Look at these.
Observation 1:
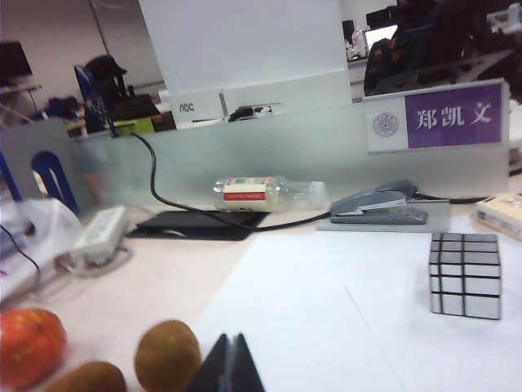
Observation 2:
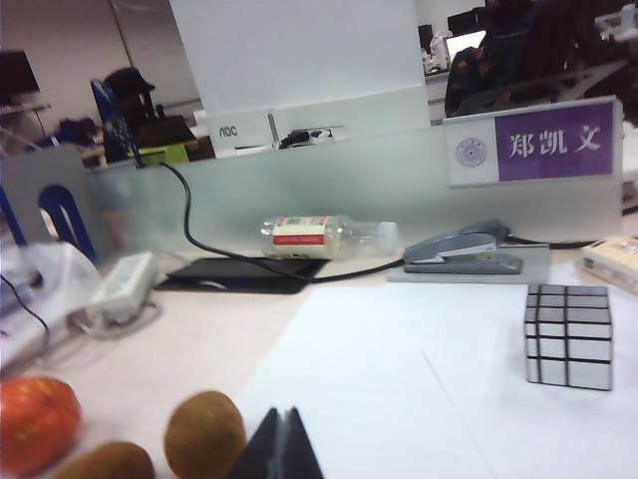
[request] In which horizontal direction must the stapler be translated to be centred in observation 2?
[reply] left
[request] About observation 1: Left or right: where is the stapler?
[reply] right
